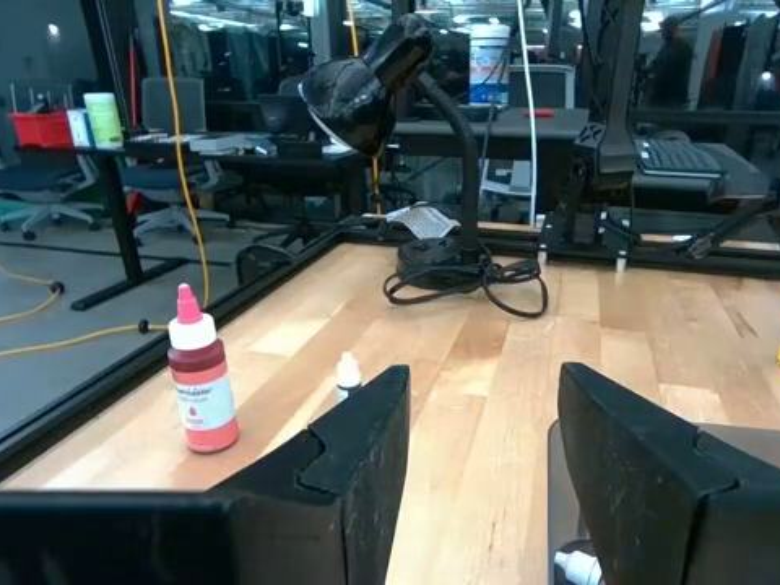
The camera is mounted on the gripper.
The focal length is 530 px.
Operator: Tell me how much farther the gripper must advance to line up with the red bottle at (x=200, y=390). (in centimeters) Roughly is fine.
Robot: ~21 cm
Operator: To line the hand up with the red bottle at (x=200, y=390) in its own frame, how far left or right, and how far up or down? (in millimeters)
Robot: 171 mm to the left, 121 mm down
